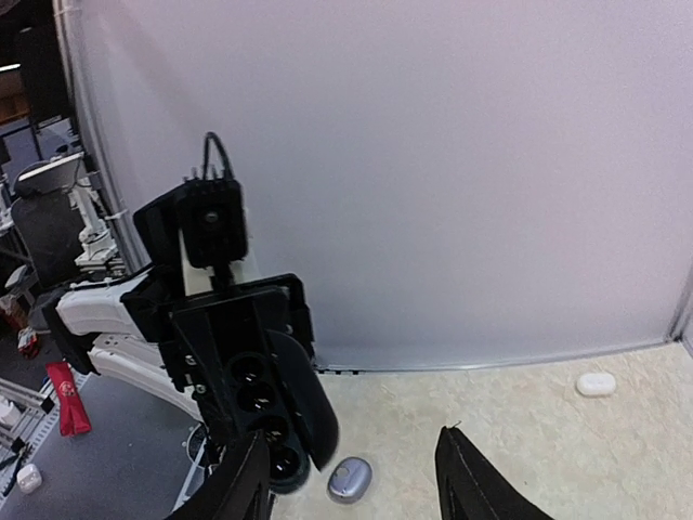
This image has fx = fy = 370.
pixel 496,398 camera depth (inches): 19.5
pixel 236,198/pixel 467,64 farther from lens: pixel 467,64
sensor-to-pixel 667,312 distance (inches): 20.5
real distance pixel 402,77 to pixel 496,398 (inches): 18.3
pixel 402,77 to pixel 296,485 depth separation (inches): 11.4
